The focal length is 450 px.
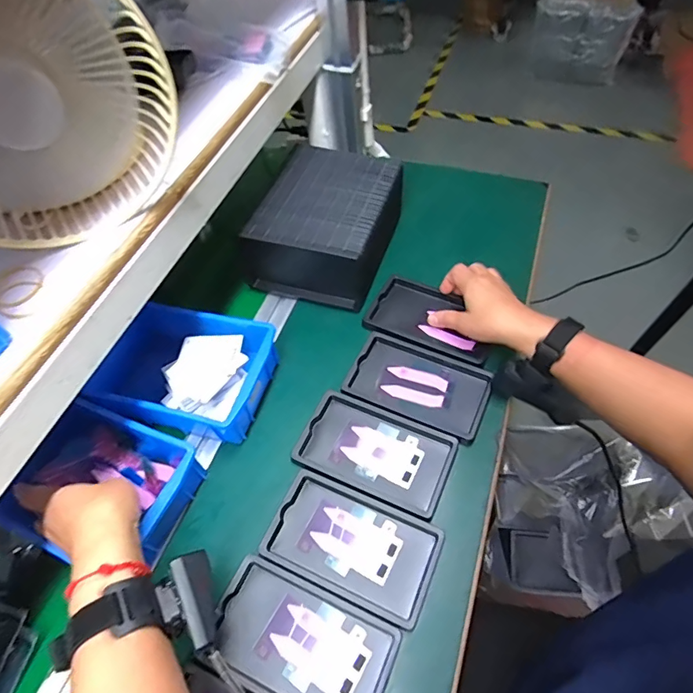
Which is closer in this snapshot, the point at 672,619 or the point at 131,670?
the point at 672,619

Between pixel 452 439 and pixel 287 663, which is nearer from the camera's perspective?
pixel 287 663

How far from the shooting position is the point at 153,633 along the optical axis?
1.012 ft

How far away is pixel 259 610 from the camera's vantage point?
0.412 meters

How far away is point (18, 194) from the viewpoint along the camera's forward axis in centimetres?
36.7

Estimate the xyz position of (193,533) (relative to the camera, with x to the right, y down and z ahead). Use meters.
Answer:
(-0.151, 0.186, 0.449)

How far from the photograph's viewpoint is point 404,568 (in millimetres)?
424

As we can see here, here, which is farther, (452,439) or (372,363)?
(372,363)

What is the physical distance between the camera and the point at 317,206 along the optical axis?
58.3 cm

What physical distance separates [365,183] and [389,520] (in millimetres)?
418

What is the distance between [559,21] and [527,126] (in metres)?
0.489

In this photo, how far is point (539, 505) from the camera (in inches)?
29.38

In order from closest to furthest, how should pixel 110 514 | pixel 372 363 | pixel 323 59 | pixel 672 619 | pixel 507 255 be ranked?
pixel 672 619, pixel 110 514, pixel 372 363, pixel 323 59, pixel 507 255

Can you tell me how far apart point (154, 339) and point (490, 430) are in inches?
15.84

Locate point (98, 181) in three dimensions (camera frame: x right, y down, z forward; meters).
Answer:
(-0.206, -0.137, 0.391)

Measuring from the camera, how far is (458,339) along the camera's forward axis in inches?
22.15

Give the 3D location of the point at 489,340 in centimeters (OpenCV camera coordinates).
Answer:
(16.2, -0.6, 51.0)

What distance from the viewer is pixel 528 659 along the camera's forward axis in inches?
19.11

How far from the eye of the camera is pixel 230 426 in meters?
0.480

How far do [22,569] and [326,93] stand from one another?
672mm

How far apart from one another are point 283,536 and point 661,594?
1.031 ft

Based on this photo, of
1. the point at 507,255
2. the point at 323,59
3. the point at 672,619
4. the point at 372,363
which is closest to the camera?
the point at 672,619

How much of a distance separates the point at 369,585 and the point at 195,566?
0.527ft
